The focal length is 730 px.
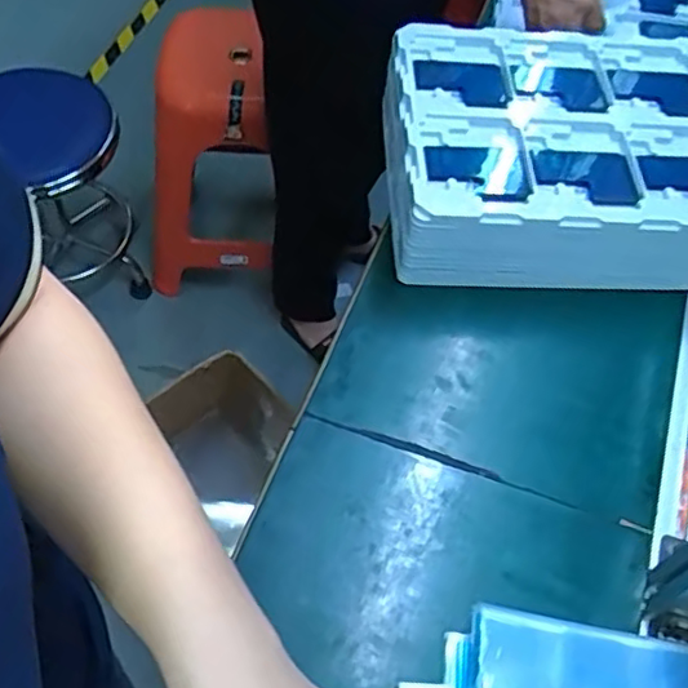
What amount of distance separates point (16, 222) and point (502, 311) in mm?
509

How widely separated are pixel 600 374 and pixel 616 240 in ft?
0.391

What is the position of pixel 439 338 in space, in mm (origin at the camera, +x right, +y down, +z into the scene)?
(87, -4, 695)

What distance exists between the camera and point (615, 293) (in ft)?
2.407

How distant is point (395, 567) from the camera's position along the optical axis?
556 millimetres

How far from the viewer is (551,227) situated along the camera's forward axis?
26.19 inches

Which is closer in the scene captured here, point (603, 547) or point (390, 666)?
point (390, 666)

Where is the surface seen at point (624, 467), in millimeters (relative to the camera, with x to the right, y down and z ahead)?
(228, 103, 619)

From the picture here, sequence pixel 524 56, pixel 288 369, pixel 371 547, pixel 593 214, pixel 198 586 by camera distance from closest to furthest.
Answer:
pixel 198 586
pixel 371 547
pixel 593 214
pixel 524 56
pixel 288 369

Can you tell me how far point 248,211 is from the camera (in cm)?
169.7

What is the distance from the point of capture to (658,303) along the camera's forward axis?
2.394ft

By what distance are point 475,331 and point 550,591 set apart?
25.3cm

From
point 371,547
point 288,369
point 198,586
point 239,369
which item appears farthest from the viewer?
point 288,369

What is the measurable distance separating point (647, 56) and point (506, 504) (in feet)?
1.667

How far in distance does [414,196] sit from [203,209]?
1168mm

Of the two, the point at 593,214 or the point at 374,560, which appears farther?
the point at 593,214

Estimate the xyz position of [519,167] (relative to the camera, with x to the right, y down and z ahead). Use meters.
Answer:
(0.158, -0.159, 0.702)

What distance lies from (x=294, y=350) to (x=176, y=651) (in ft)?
4.114

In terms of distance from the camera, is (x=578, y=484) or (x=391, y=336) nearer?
(x=578, y=484)

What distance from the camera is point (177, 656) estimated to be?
0.851 feet

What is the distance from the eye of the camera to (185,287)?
1.534m

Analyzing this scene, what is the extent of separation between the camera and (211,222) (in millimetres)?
1764

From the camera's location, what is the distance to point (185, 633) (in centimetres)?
26.2
